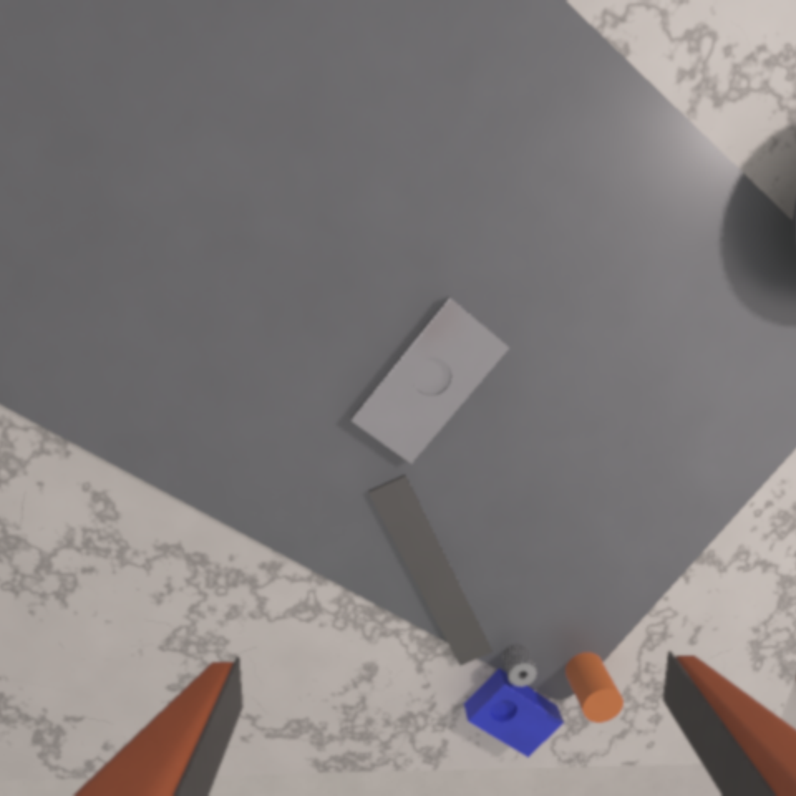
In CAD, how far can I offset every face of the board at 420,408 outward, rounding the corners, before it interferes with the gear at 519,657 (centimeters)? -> approx. 16.9 centimeters
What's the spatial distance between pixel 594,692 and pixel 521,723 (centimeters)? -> approx. 6.5 centimeters
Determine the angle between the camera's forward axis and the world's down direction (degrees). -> approx. 17°
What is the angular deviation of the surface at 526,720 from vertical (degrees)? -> approx. 90°
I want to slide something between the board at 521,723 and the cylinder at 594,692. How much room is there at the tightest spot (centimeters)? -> approx. 2.3 centimeters
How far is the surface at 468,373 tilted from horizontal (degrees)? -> approx. 0°
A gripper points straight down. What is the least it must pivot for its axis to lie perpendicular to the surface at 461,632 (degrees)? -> approx. 0°
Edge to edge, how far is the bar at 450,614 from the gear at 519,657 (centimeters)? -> approx. 1.0 centimeters
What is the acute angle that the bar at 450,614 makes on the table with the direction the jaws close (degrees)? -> approx. 66°
